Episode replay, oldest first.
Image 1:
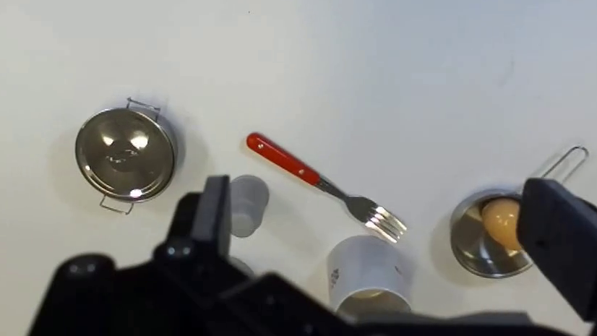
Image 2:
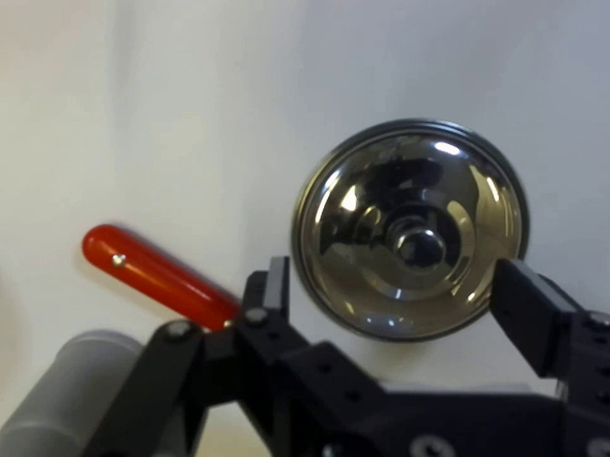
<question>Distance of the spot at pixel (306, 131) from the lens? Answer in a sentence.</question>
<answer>In this image, the depth of the spot at pixel (306, 131) is roughly 17.7 cm.</answer>
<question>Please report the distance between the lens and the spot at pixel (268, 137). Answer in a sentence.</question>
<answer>The spot at pixel (268, 137) has a depth from the camera of 17.8 cm.</answer>
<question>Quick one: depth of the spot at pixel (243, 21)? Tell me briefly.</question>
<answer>The depth of the spot at pixel (243, 21) is 16.7 cm.</answer>
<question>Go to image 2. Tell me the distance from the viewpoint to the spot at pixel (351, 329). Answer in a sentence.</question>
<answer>Relative to the camera, the spot at pixel (351, 329) sits at a depth of 18.7 cm.</answer>
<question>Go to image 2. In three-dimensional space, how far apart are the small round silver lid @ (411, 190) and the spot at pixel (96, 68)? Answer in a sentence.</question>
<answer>The direct distance between the small round silver lid @ (411, 190) and the spot at pixel (96, 68) works out to 12.5 cm.</answer>
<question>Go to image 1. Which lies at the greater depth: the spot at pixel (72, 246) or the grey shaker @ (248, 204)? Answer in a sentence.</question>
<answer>Depth comparison of the spot at pixel (72, 246) and the grey shaker @ (248, 204): the farther is the spot at pixel (72, 246).</answer>
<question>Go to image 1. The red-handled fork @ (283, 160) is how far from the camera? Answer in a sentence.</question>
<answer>As far as I can tell, the red-handled fork @ (283, 160) is 55.7 cm from the camera.</answer>
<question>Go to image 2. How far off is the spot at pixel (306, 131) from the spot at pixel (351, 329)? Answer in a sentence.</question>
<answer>The spot at pixel (351, 329) and the spot at pixel (306, 131) are 8.0 cm apart.</answer>
